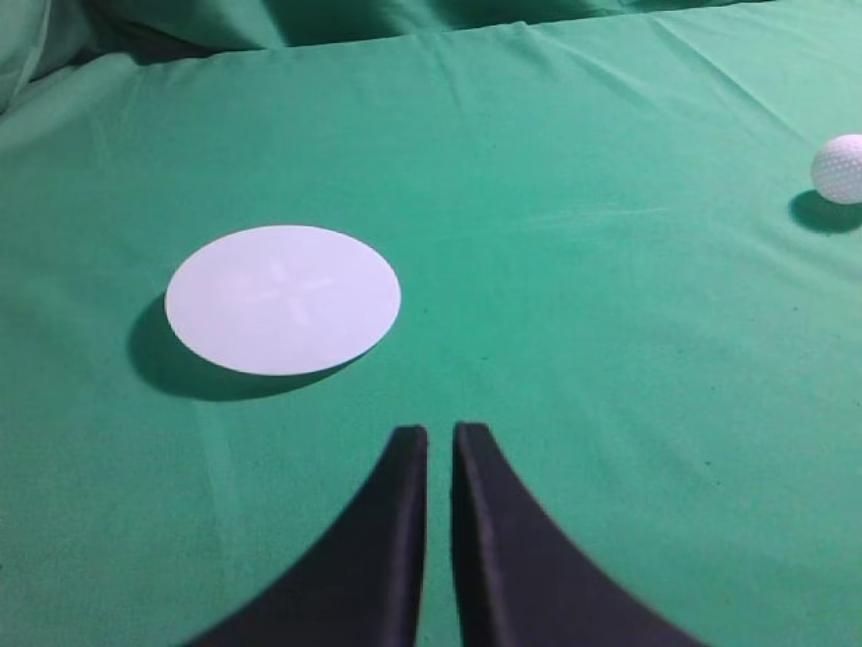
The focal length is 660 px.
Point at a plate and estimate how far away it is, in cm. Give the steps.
Position in the image: (284, 298)
Edge pixels: (164, 300), (400, 300)
Size in pixels = 400 - 164 = 236 px
True size: about 11.8 cm
Distance from the camera = focal length * true size / size in pixels = 660 * 11.8 / 236 = 33.0 cm
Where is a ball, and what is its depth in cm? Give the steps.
Position in the image: (838, 167)
Edge pixels: (836, 138), (836, 204)
Size in pixels = 204 - 138 = 66 px
True size: about 3.7 cm
Distance from the camera = focal length * true size / size in pixels = 660 * 3.7 / 66 = 37.0 cm
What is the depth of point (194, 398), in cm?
30.0
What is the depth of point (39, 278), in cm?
37.4
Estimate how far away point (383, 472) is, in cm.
9.7
